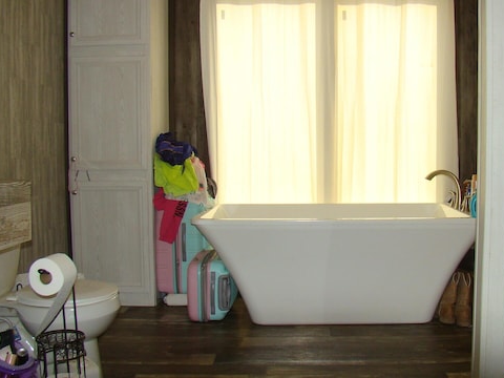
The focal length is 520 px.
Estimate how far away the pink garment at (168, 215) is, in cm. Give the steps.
Edges: (173, 199), (159, 240)
Actual span ≈ 28.7 cm
Span in pixels = √((173 - 159)² + (240 - 199)²) = 43 px
Distance from the camera = focal length · actual span / span in pixels = 520 · 28.7 / 43 = 347.1 cm
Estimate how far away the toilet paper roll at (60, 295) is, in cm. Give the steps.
Edges: (37, 259), (45, 330)
Actual span ≈ 27.0 cm
Span in pixels = √((45 - 37)² + (330 - 259)²) = 71 px
Distance from the camera = focal length · actual span / span in pixels = 520 · 27.0 / 71 = 197.7 cm
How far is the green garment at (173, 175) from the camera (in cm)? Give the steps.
Edges: (153, 176), (197, 176)
Actual span ≈ 29.1 cm
Span in pixels = 197 - 153 = 44 px
Distance from the camera = focal length · actual span / span in pixels = 520 · 29.1 / 44 = 343.9 cm
